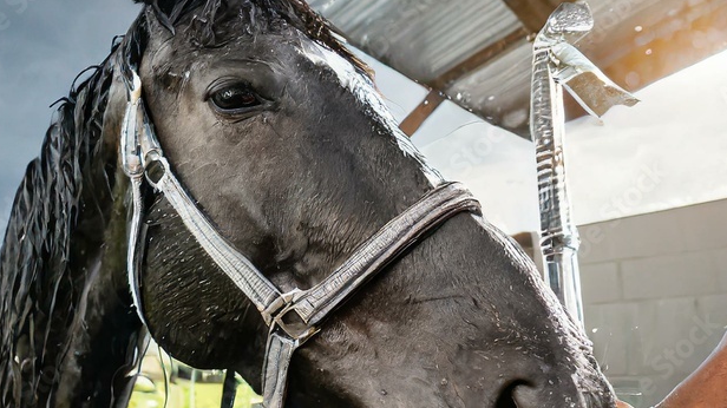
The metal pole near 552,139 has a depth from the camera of 112.1 cm.
